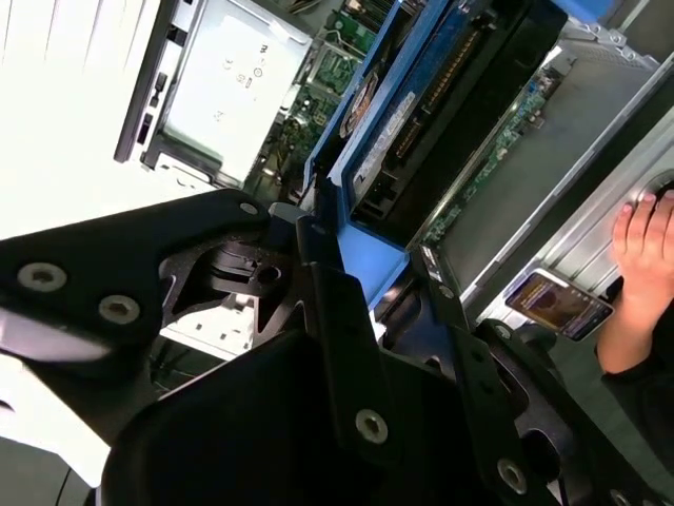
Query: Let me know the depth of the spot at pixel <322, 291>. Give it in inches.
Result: 3.5 in.
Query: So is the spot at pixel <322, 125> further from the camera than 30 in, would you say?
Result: No.
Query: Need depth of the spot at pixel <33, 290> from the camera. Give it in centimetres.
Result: 6.2 cm.
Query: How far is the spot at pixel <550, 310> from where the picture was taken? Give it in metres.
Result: 0.609 m.
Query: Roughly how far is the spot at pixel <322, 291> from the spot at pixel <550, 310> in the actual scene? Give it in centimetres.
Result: 61.5 cm.
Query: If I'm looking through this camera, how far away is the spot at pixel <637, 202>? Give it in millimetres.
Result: 533 mm.
